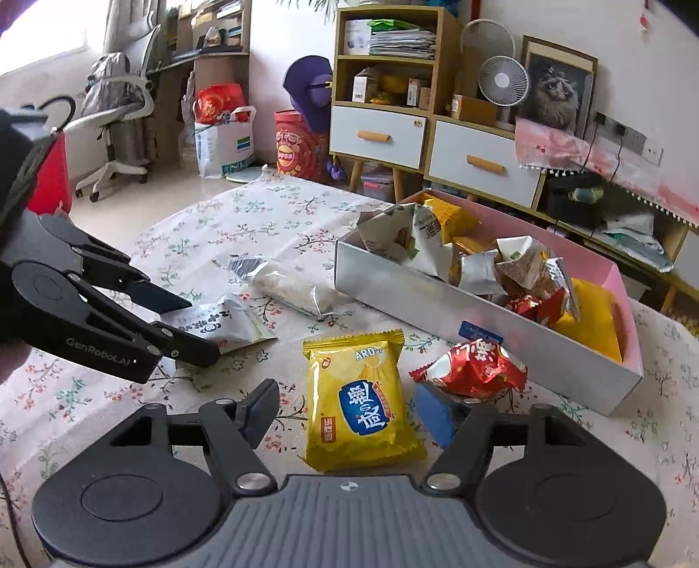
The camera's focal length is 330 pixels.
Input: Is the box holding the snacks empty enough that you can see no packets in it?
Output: No, the box has many packets in it.
Input: Work out how far the red packet near 472,366 is from pixel 150,422.
Output: About 0.156 meters, straight-line.
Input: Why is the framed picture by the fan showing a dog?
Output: The framed picture shows a cat, not a dog.
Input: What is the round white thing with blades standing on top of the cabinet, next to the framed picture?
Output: An electric fan.
Input: Which one is deeper in the image, the yellow snack packet near 359,401 or pixel 150,422?
Output: The yellow snack packet near 359,401 is further away.
